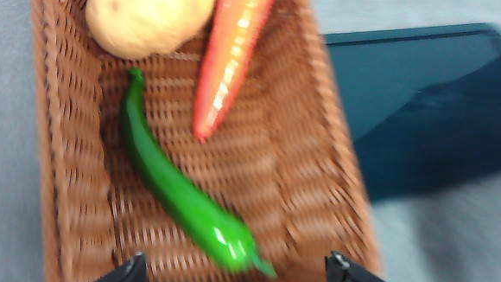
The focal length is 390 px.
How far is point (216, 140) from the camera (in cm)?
30.9
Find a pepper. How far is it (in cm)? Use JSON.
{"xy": [181, 195], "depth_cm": 25.9}
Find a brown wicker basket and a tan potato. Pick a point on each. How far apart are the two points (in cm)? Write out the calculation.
Brown wicker basket: pixel (326, 163), depth ≈ 27.8 cm
Tan potato: pixel (149, 14), depth ≈ 26.7 cm
Gap across the image ≈ 15.8 cm
Depth gap = 27.8 − 26.7 = 1.1 cm
Distance = √(gap across the image² + depth gap²) = √(15.8² + 1.1²) = 15.8 cm
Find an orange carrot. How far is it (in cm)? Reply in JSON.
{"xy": [231, 51], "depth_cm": 28.7}
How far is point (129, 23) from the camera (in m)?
0.266
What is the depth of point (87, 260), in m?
0.228
